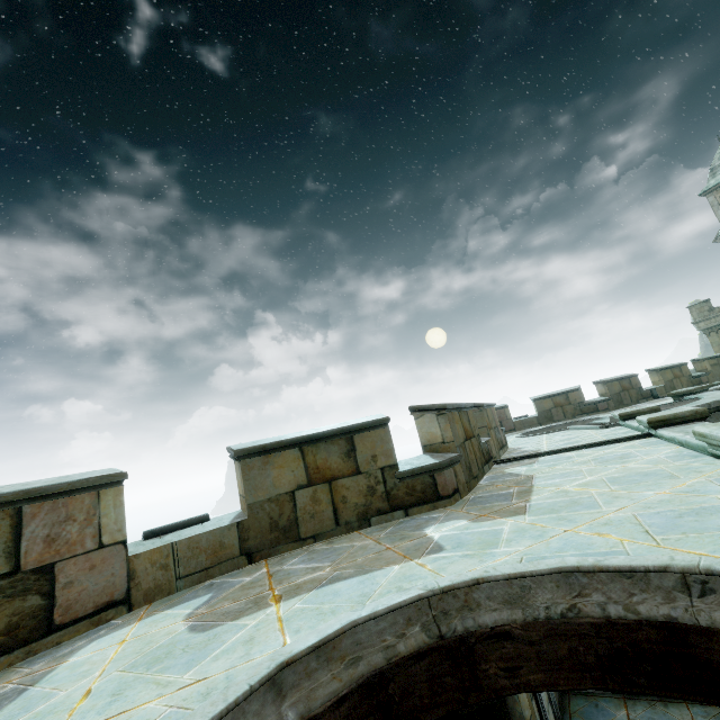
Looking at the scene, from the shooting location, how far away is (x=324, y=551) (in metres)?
4.32

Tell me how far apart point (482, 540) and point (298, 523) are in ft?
8.23

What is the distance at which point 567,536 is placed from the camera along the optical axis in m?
3.03

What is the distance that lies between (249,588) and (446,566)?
2012 millimetres

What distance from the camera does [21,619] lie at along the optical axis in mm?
3172

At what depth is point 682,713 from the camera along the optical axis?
6.16 metres

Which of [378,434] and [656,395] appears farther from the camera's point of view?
[656,395]

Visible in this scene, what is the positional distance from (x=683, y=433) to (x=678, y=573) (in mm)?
4856

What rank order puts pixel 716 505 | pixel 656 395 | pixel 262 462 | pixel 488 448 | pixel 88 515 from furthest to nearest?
pixel 656 395 > pixel 488 448 > pixel 262 462 > pixel 88 515 > pixel 716 505

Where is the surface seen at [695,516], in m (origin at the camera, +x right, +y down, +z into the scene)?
(2.61, 1.22, 2.80)

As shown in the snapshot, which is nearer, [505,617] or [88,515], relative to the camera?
[505,617]

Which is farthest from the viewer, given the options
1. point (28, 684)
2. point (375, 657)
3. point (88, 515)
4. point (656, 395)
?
point (656, 395)

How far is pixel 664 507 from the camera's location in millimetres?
3148

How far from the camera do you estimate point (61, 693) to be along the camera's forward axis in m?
2.38

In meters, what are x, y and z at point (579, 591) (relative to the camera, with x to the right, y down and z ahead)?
(1.40, 1.47, 2.29)

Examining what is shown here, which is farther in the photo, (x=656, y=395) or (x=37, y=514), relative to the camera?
(x=656, y=395)

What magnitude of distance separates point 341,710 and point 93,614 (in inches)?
117

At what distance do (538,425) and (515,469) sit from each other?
520 inches

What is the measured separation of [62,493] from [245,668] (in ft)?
9.19

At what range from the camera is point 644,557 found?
223cm

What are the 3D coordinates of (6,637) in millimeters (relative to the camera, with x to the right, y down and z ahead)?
(-3019, 2367, 3072)

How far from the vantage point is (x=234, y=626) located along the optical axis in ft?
9.18

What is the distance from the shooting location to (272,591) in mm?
3379
